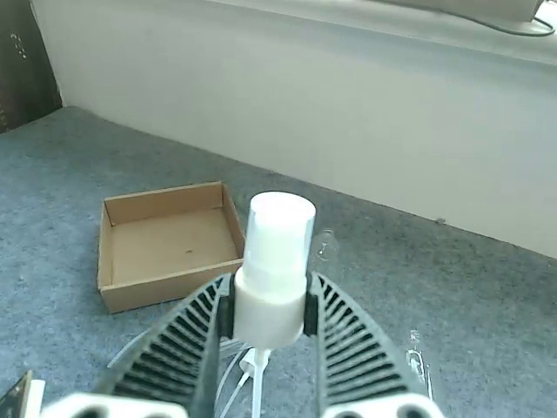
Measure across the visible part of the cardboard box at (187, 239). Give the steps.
Physical size ≈ 15.7 cm
Edge pixels: (99, 258), (240, 229)
Size in pixels = √((240 − 99)² + (258 − 229)²) = 144 px
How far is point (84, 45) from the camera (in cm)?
64.0
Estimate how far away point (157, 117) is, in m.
0.665
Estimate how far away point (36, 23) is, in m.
0.655
